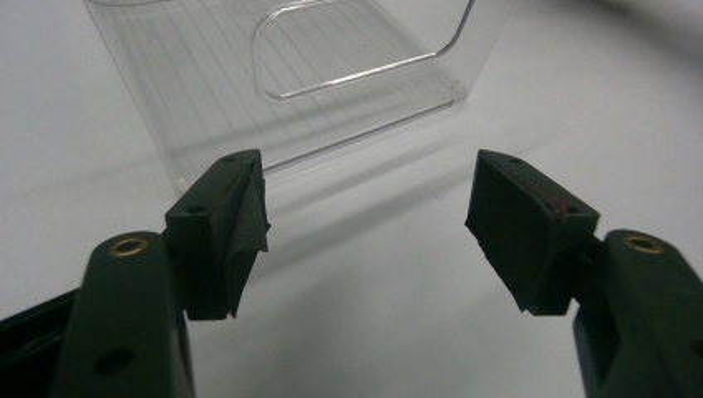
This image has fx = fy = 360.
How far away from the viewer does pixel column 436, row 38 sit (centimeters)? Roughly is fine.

23 centimeters.

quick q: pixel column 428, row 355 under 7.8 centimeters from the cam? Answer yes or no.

No.

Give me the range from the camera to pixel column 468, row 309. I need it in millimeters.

134 millimeters.

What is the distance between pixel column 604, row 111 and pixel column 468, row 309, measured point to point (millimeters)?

160 millimeters.

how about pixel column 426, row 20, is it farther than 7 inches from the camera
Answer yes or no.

Yes.

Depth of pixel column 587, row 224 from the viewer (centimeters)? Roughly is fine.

7 centimeters.

